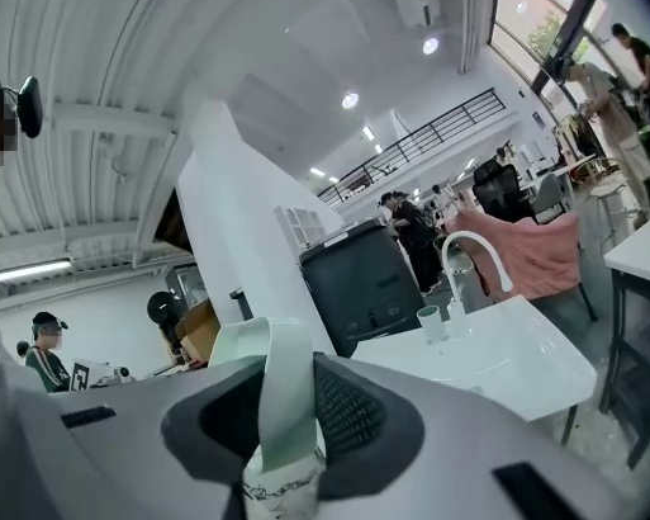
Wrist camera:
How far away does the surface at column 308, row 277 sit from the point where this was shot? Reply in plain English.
In this image, the depth of the surface at column 308, row 277 is roughly 106.2 cm.

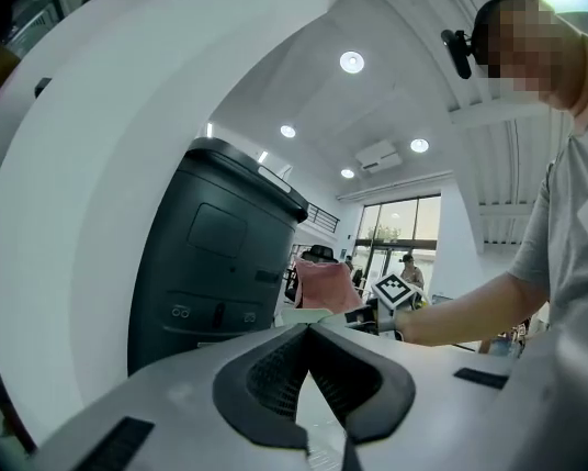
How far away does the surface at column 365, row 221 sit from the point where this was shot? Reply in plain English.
In this image, the depth of the surface at column 365, row 221 is roughly 643.6 cm.

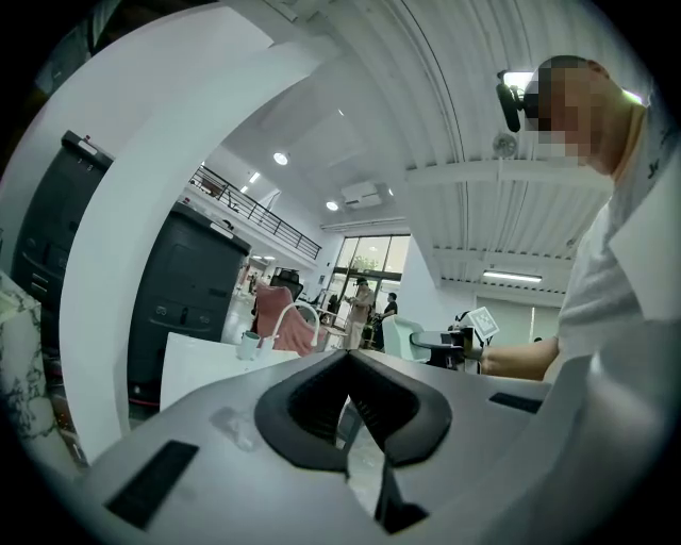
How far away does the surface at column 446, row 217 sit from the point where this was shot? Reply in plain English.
In this image, the depth of the surface at column 446, row 217 is roughly 210.4 cm.

